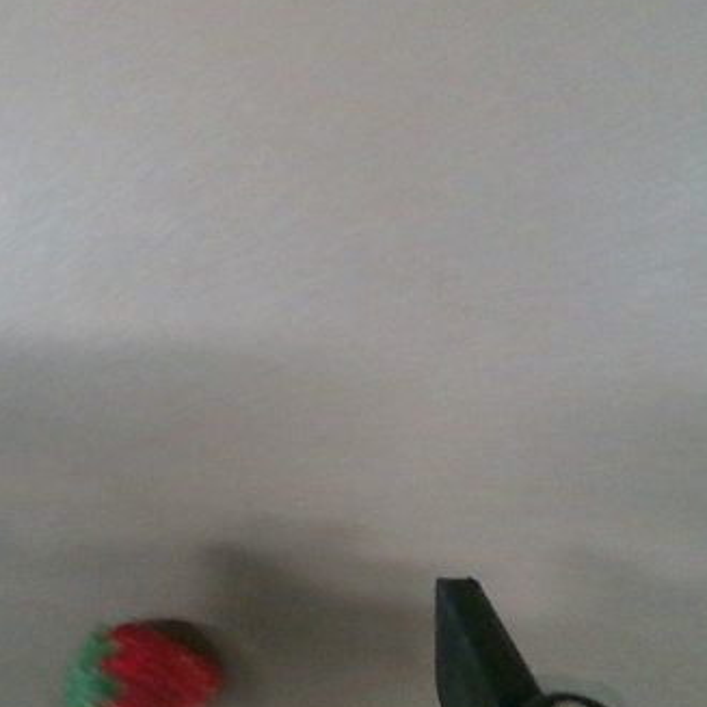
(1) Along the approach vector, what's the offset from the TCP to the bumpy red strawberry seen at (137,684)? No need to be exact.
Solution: Looks like 3 cm.
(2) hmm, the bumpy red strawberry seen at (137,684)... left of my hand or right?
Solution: My answer: left.
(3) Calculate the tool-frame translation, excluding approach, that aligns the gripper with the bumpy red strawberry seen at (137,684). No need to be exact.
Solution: Move 1 cm left and 4 cm down.
